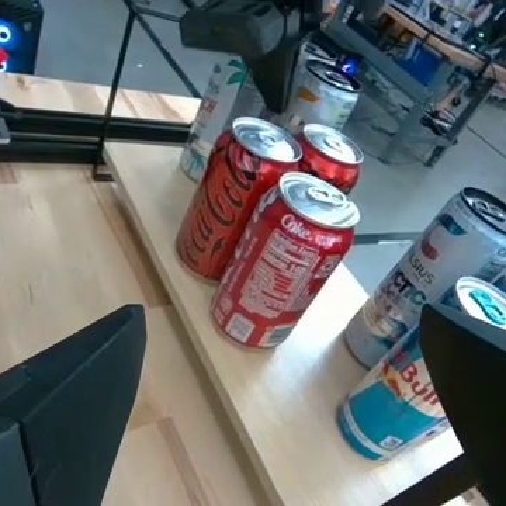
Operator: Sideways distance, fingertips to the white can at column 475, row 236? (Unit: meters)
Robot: right 0.134 meters
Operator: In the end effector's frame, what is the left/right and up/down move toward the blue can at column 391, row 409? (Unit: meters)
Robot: right 0.078 meters and down 0.138 meters
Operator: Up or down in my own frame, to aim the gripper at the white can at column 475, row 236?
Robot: down
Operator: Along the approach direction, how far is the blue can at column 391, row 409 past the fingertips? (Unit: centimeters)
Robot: about 13.5 centimeters
